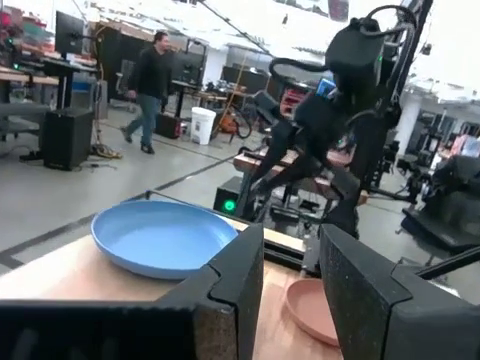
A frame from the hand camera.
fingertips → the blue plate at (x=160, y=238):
0.379 metres
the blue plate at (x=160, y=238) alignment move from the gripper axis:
left: 0.158 metres; down: 0.171 metres
